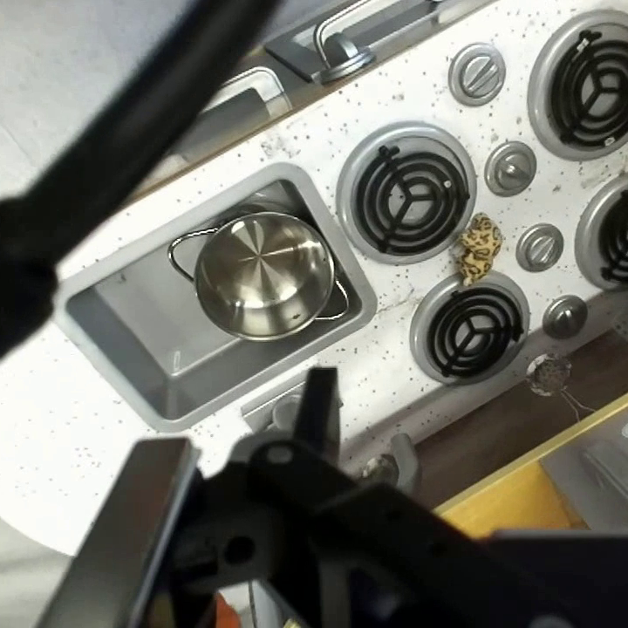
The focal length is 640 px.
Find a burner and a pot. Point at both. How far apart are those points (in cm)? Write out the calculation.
Burner: at (407, 180), depth ≈ 58.1 cm
Pot: at (263, 280), depth ≈ 61.2 cm
Offset across the image ≈ 16.4 cm
Depth offset = 61.2 - 58.1 = 3.1 cm
Distance = √(offset across the image² + depth offset²) = √(16.4² + 3.1²) = 16.7 cm
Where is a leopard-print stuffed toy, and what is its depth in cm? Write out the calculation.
Pixel: (481, 241)
Edges: (463, 280), (491, 219)
Size in pixels = √((491 - 463)² + (280 - 219)²) = 67 px
Physical size ≈ 6.6 cm
Depth = focal length × physical size / size in pixels = 640 × 6.6 / 67 = 63.0 cm
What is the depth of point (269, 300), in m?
0.620
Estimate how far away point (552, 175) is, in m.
0.629
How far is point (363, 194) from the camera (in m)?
0.574
